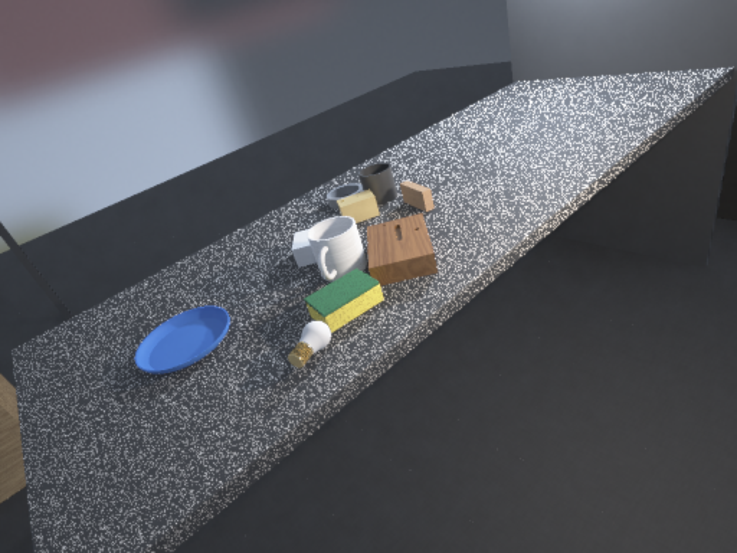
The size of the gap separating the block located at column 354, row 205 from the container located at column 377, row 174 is 12 mm.
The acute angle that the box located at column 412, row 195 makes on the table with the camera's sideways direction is 62 deg.
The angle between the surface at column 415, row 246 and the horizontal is 0 deg.
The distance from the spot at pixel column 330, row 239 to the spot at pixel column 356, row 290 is 113 mm.
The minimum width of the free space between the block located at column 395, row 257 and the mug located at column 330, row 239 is 11 mm.
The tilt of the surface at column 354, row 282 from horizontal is 0 deg.
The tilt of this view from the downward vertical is 59 deg.
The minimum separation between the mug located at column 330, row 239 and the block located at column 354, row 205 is 134 mm.
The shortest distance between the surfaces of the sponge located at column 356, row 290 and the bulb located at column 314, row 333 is 7 mm.
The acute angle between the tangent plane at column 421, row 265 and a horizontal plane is 90 deg.
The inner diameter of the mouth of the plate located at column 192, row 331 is 154 mm.
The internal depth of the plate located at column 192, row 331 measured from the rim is 15 mm.
